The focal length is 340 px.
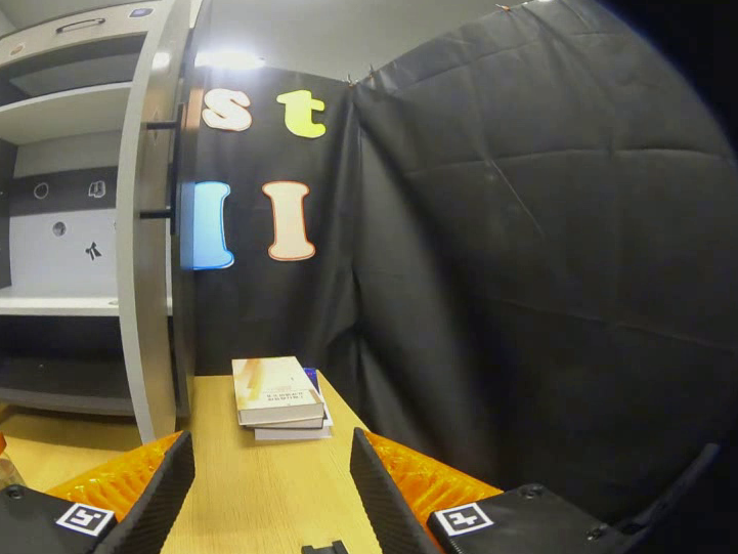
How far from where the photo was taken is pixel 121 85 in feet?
1.24

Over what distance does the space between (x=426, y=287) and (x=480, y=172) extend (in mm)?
396

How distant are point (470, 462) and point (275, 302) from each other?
2.732 feet

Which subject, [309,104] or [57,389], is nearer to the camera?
[57,389]

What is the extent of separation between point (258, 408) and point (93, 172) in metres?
0.75

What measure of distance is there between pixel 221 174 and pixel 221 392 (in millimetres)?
764

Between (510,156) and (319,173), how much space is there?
70.4 centimetres

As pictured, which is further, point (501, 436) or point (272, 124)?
point (272, 124)

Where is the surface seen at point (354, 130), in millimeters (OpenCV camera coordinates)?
(-18, -671, 1212)

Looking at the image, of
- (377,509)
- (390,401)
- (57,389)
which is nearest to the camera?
(377,509)

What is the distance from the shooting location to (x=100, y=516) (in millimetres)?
41

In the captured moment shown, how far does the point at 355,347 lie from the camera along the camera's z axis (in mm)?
1175

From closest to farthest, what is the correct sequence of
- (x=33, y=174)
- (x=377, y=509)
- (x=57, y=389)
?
(x=377, y=509), (x=57, y=389), (x=33, y=174)

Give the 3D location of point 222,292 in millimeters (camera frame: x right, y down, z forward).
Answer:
(-444, 51, 922)

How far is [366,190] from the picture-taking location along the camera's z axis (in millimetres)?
1161

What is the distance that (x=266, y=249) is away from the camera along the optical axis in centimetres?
101.3

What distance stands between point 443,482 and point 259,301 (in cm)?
98.2

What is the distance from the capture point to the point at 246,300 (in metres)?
0.97

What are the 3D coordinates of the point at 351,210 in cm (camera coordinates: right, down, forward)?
(-5.6, -28.1, 120.0)

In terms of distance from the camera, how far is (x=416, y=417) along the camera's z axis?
3.042 ft

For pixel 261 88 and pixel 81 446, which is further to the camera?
pixel 261 88

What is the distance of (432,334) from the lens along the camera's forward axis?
3.015 feet

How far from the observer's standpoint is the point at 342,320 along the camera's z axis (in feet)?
3.80
